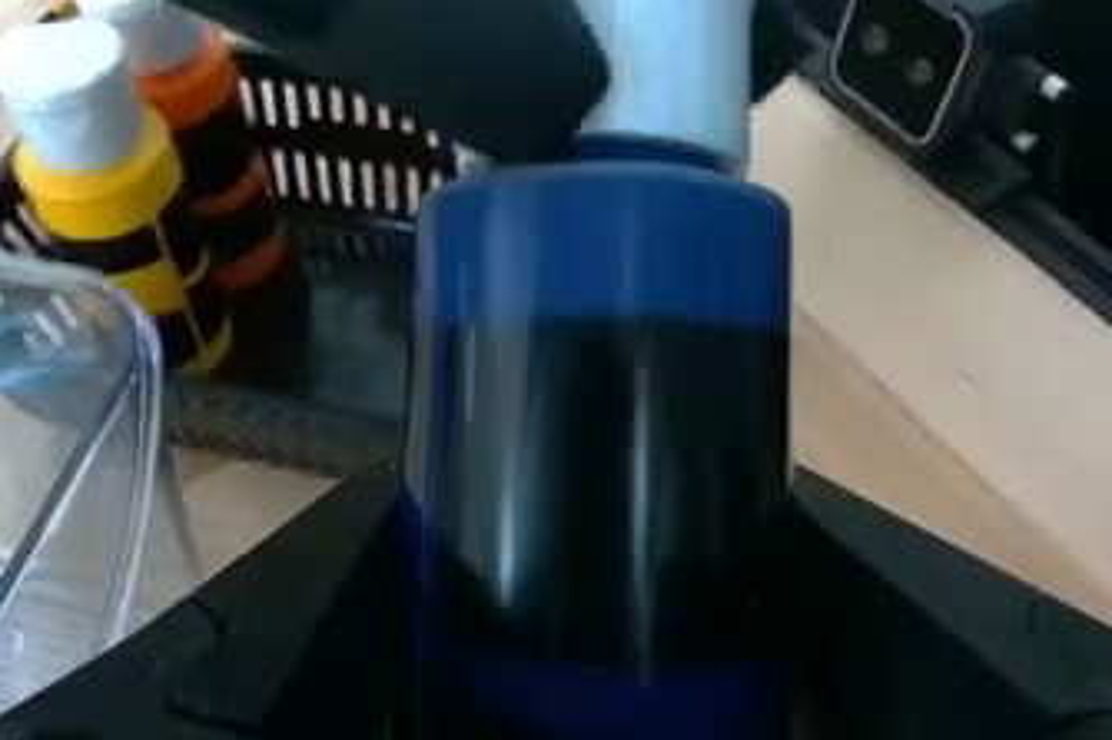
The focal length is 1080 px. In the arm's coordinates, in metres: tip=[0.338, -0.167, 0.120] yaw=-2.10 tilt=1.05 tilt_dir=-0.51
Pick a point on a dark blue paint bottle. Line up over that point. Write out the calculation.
Dark blue paint bottle: pixel (595, 469)
Spot straight below the gripper: (583, 499)
Error right in the image ≈ 0.000 m
Error up in the image ≈ -0.013 m (measured in the arm's xy plane; from this camera angle, the point appears above the landing spot)
Image right, in the arm's axes = (cos(yaw), sin(yaw)) = (cos(-2.10), sin(-2.10)) = (-0.505, -0.863)
Image up, in the arm's axes = (-sin(yaw), cos(yaw)) = (0.863, -0.505)
Move = error right · image right + error up · image up = 0.000 · (-0.505, -0.863) + (-0.013) · (0.863, -0.505) = (-0.011, 0.007) m
Target = tip + move = (0.338, -0.167) + (-0.011, 0.007) = (0.327, -0.160) m
Distance to move = √((-0.011)² + 0.007²) = 0.013 m
Lined up before moving (within 0.02 m)? 0.013 < 0.02, so yes
